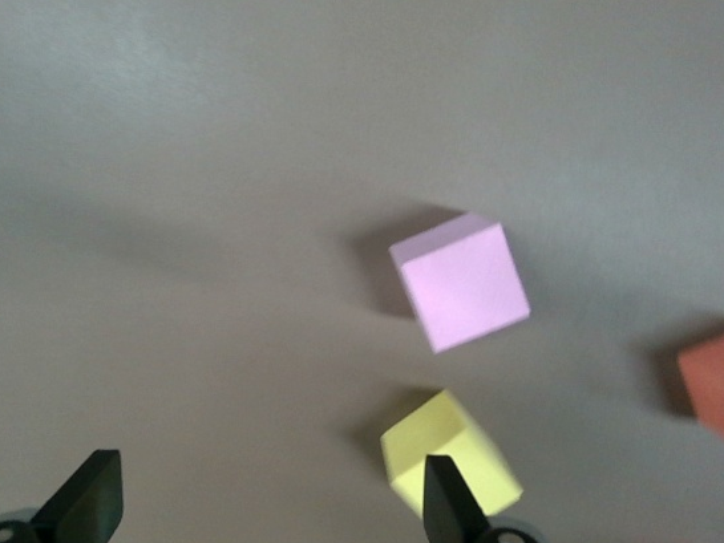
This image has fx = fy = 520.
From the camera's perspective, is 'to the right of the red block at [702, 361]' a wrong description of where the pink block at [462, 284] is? yes
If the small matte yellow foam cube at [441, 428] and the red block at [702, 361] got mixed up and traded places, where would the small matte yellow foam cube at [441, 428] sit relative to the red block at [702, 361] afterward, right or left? right
